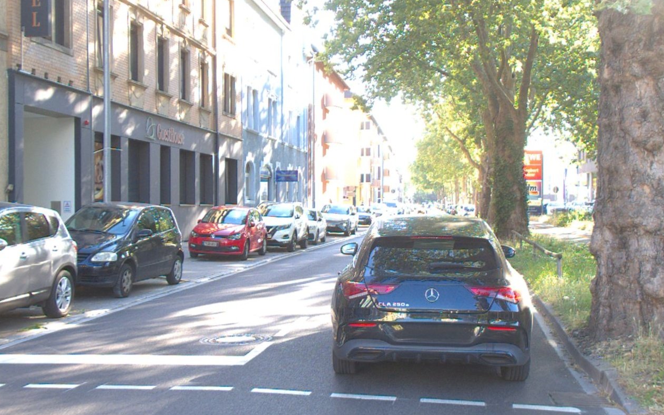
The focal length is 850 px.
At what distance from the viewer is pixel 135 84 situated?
26.9 meters

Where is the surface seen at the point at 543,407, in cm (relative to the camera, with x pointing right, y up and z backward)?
(163, -147, -659)

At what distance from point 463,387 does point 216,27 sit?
1216 inches

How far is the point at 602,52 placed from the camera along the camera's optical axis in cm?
878

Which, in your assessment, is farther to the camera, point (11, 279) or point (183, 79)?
point (183, 79)

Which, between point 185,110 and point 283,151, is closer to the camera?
point 185,110

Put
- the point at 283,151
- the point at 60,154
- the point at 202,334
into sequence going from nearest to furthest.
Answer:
the point at 202,334, the point at 60,154, the point at 283,151

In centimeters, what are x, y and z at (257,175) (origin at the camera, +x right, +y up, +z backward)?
(-384, 157, -4378)

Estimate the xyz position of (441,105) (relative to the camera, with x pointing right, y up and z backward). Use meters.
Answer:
(8.54, 7.59, -66.40)

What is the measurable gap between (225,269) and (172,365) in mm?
12401

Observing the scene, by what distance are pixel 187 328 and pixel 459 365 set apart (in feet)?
15.6

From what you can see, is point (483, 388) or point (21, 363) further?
point (21, 363)

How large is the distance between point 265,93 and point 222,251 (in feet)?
77.4

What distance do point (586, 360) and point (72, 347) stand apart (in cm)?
557

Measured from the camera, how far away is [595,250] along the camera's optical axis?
9089 mm

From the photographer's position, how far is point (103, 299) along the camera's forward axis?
14.4m

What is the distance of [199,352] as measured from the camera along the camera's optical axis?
30.0ft

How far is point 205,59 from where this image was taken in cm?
3465

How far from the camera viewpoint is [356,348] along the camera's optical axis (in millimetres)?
6844

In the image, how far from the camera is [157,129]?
28.8m

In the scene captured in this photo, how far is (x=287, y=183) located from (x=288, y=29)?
884cm

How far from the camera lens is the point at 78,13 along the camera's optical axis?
2269 cm

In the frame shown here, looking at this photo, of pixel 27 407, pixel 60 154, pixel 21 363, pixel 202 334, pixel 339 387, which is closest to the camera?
pixel 27 407
